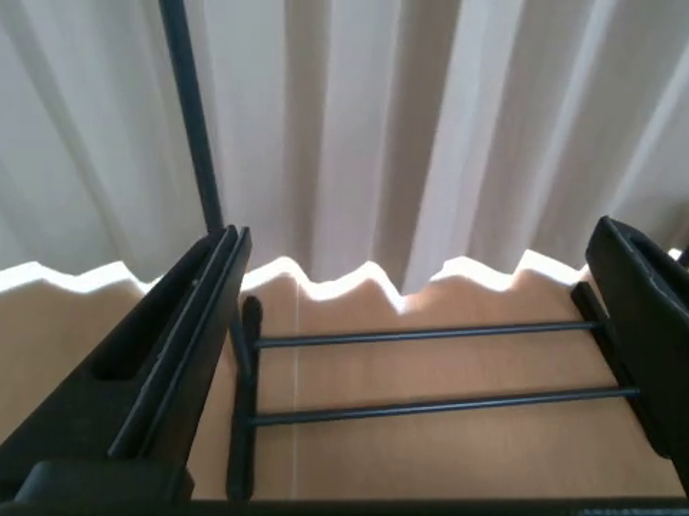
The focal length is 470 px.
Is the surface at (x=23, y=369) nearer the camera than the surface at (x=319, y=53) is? no
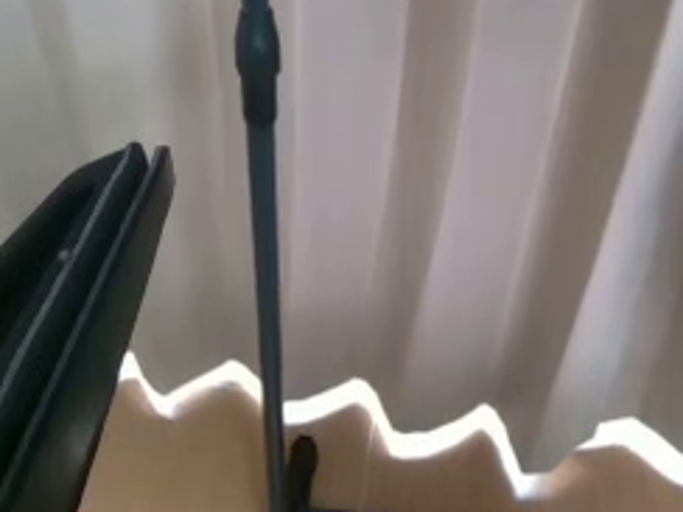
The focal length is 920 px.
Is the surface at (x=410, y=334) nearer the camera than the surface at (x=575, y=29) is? no
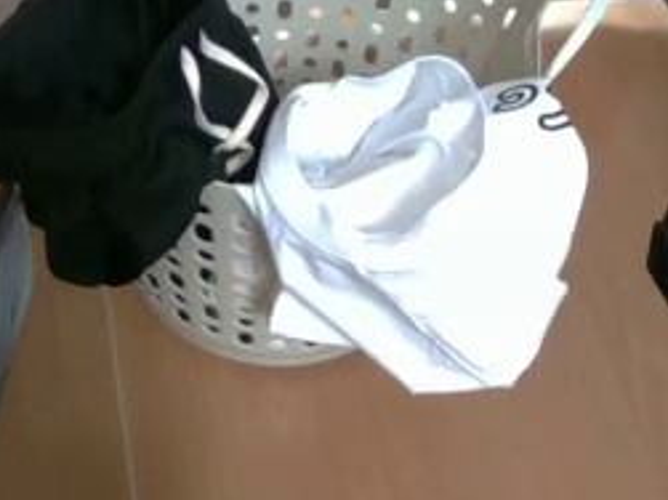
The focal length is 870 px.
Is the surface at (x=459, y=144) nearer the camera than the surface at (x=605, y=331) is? yes
